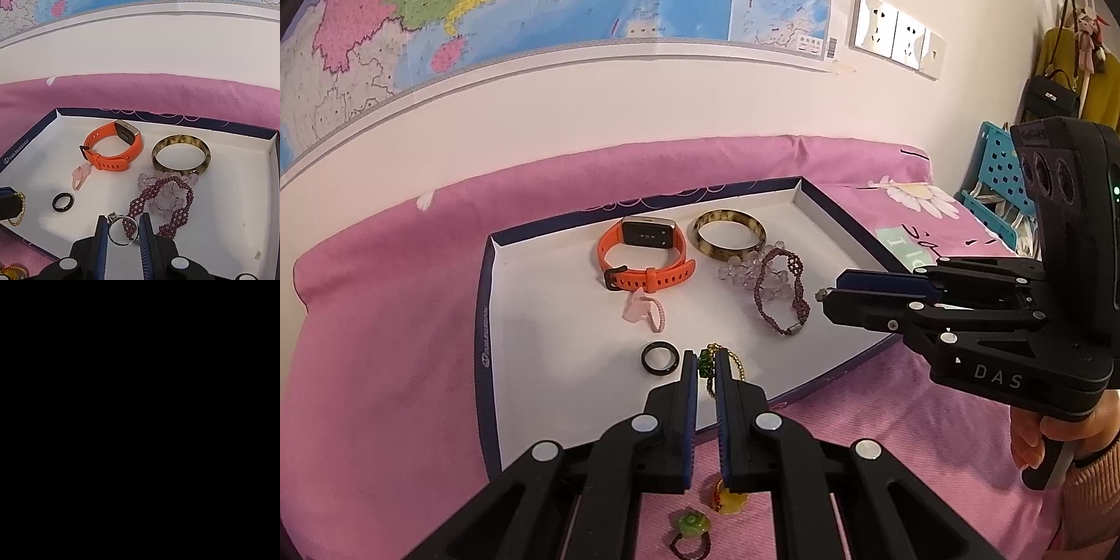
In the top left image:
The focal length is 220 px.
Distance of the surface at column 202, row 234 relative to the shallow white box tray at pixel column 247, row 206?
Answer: Approx. 5.0cm
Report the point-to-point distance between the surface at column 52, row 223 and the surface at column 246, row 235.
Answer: Approx. 17.2cm
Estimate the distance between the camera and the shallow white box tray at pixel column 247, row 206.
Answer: Approx. 17.3cm
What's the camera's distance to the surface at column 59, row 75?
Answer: Approx. 41.0cm
